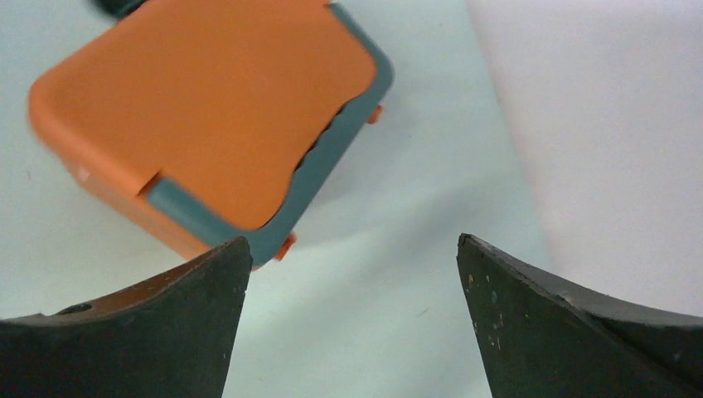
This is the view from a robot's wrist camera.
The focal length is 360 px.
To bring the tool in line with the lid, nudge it left.
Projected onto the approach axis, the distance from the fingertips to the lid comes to 0.093 meters.
